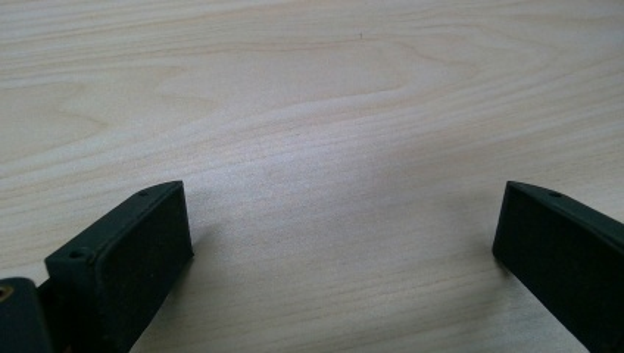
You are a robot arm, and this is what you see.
Query: i need the depth for the spot at (x=599, y=181)
(Unit: centimetres)
Result: 11.2
Query: dist the spot at (x=436, y=52) to the spot at (x=599, y=181) (centimetres)?
Result: 7.7
Query: In this picture, how far from the camera is the spot at (x=436, y=52) (centimetres)?
Result: 13.7
